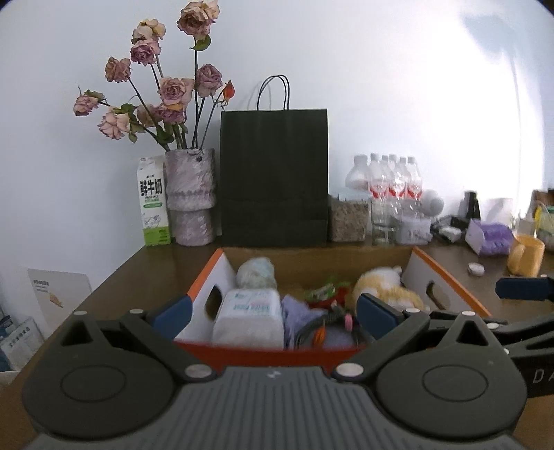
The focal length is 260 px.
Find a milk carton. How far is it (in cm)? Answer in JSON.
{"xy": [152, 200], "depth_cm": 61.5}
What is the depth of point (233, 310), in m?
0.246
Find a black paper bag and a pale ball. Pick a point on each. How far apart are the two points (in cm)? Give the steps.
Black paper bag: pixel (273, 176), depth ≈ 59.5 cm
Pale ball: pixel (256, 273), depth ≈ 37.3 cm
Offset in the image plane ≈ 19.0 cm
Depth offset = 59.5 - 37.3 = 22.2 cm
Straight-line distance = √(offset in the image plane² + depth offset²) = √(19.0² + 22.2²) = 29.2 cm
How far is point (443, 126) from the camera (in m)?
0.657
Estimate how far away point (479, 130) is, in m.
0.655
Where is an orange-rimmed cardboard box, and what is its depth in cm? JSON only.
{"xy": [450, 277], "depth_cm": 28.6}
